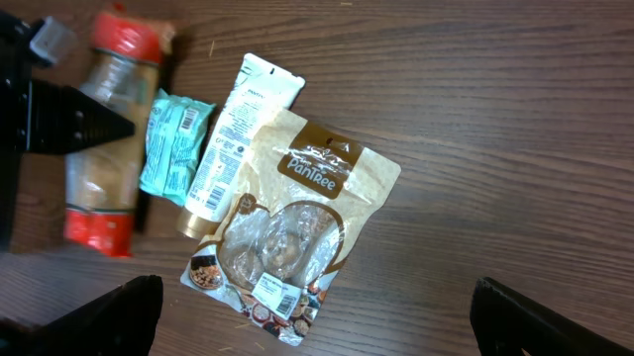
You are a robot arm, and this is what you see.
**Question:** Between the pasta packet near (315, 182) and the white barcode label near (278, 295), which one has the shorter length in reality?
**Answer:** the white barcode label

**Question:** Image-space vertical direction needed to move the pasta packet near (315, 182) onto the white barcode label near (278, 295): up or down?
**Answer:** down

